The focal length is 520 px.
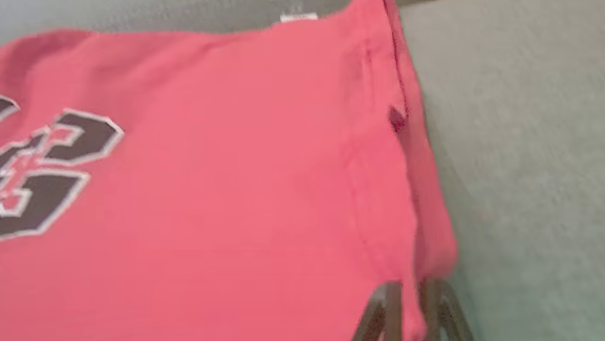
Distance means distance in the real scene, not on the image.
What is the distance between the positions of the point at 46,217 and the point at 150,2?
0.315m

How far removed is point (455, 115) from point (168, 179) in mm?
127

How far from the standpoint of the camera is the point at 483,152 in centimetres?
20.7

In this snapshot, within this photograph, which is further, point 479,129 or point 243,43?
point 243,43

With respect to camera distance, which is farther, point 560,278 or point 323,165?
point 323,165

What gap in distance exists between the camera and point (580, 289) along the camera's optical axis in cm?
15.1

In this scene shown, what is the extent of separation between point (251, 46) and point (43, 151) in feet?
0.386

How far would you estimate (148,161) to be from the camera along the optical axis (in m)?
0.251

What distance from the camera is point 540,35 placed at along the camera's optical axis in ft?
0.865

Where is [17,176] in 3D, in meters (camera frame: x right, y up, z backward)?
(-0.128, -0.005, -0.265)

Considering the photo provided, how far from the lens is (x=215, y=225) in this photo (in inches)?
8.22

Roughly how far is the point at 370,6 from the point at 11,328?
0.228 m

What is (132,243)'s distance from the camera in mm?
213

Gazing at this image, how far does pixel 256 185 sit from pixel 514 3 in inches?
7.45

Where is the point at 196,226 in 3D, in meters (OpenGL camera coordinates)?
(-0.040, -0.022, -0.211)

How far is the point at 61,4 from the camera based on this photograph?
21.01 inches

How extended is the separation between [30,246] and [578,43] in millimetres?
261

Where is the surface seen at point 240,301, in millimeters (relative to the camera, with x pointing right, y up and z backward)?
(-21, -44, -177)

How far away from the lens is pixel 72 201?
24.2cm

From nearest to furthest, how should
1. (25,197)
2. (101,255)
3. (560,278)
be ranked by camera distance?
(560,278) → (101,255) → (25,197)

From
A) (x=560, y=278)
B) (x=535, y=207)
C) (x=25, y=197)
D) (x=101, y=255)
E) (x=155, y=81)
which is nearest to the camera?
(x=560, y=278)

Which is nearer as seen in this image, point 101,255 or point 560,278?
point 560,278

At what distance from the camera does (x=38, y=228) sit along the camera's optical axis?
23.4 cm
